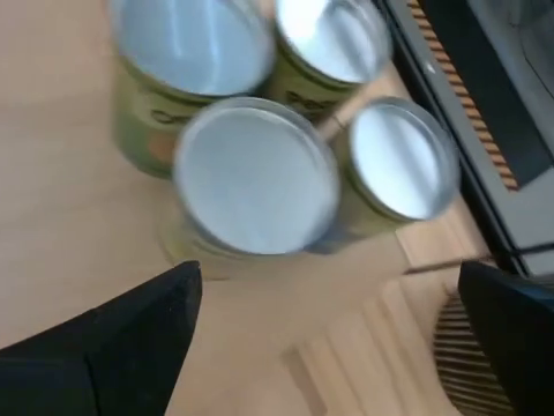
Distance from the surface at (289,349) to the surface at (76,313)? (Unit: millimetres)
I get 123 millimetres.
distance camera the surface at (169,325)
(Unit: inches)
I'd estimate 3.4 inches.
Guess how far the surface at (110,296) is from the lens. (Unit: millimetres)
Maybe 209 millimetres.
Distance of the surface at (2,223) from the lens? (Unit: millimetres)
Maybe 200 millimetres.
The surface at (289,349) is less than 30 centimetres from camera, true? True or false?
True
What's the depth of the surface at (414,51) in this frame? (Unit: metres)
It's about 0.410 metres away.
